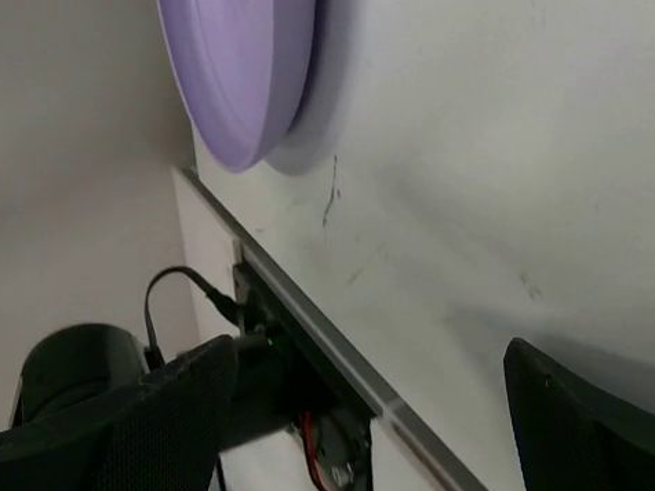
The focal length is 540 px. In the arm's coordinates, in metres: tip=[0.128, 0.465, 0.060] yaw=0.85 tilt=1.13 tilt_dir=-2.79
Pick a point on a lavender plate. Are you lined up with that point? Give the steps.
Lavender plate: pixel (235, 10)
Going straight down, the gripper lands at: (486, 318)
Offset right in the image ≈ -0.212 m
Offset up in the image ≈ 0.092 m
Image right, in the arm's axes = (cos(yaw), sin(yaw)) = (cos(0.85), sin(0.85)) = (0.660, 0.751)
Image up, in the arm's axes = (-sin(yaw), cos(yaw)) = (-0.751, 0.660)
Move = offset right * image right + offset up * image up = -0.212 * (0.660, 0.751) + 0.092 * (-0.751, 0.660) = (-0.209, -0.098) m
New position = tip + move = (0.128, 0.465) + (-0.209, -0.098) = (-0.081, 0.367) m
Distance to move = sqrt((-0.209)^2 + (-0.098)^2) = 0.231 m
Lined up (within 0.02 m)? 0.231 >= 0.02, so no
